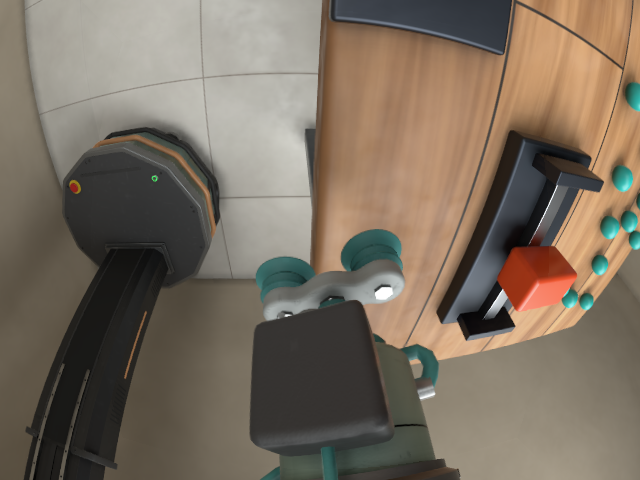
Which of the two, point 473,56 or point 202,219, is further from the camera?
point 202,219

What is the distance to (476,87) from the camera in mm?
141

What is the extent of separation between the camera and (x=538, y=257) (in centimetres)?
17.4

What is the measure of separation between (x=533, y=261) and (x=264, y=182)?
0.948m

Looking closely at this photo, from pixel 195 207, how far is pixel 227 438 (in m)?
0.729

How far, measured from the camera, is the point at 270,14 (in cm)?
66.5

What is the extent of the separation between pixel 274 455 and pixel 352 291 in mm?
889

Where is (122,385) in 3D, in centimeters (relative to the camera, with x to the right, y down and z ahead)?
(-46.7, 34.4, 51.9)

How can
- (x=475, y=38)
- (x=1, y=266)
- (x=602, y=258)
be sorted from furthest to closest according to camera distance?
(x=1, y=266)
(x=602, y=258)
(x=475, y=38)

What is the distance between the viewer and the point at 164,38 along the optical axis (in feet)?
2.163

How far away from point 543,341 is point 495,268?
1319 millimetres

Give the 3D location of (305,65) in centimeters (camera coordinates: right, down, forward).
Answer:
(-4.4, -53.0, 77.8)

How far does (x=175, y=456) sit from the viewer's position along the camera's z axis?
0.670 metres

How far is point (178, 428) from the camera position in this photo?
2.458ft

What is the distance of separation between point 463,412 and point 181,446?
0.972 meters

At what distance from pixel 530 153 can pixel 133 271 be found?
91.4 centimetres

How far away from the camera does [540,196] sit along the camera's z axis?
0.171 metres

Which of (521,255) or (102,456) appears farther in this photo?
(102,456)

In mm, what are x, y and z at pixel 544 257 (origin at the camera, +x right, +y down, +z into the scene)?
(169, 13, 175)

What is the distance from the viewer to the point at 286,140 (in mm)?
931

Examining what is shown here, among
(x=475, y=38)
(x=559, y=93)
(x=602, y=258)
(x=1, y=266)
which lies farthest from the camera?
(x=1, y=266)

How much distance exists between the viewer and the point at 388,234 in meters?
0.142

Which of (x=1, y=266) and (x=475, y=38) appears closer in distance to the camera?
(x=475, y=38)
